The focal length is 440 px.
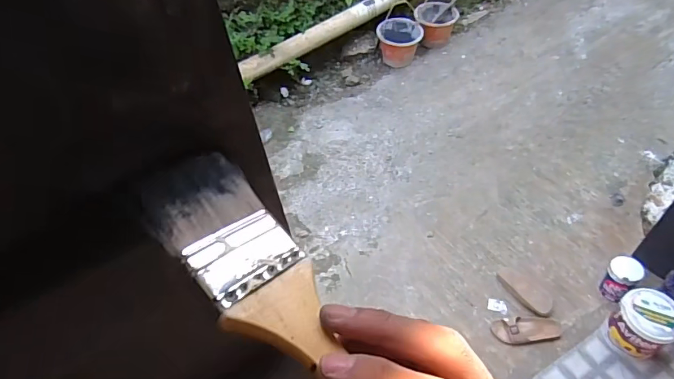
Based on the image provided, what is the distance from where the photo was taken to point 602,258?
1800 mm

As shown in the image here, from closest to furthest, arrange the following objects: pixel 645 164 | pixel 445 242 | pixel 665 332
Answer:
1. pixel 665 332
2. pixel 445 242
3. pixel 645 164

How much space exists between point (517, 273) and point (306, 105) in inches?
61.18

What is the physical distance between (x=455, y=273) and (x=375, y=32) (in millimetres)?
1690

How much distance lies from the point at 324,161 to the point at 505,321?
1.20 m

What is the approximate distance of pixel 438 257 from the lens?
73.84 inches

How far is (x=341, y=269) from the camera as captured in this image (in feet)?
6.21

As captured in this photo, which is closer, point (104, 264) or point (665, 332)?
point (104, 264)

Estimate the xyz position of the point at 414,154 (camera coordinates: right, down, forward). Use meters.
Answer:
(0.411, -0.185, 2.299)

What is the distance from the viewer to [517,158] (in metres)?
2.27

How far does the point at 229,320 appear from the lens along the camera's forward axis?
0.578 feet

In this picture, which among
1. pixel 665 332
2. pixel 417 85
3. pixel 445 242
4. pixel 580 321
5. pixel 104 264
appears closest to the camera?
pixel 104 264

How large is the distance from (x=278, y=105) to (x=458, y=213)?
4.388 feet

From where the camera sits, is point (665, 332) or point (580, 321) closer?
point (665, 332)

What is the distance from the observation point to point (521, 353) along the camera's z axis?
1527 mm

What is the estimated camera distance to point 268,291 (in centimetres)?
18.7

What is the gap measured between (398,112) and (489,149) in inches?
21.40

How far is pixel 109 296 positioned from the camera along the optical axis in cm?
34.0

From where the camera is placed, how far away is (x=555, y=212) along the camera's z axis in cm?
197.3

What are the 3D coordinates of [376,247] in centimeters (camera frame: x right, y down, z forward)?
(17.6, 26.0, 194.3)

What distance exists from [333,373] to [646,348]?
172.3cm

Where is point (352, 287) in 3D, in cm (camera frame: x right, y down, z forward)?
(6.6, 41.3, 183.9)

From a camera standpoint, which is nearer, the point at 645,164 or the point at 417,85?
the point at 645,164
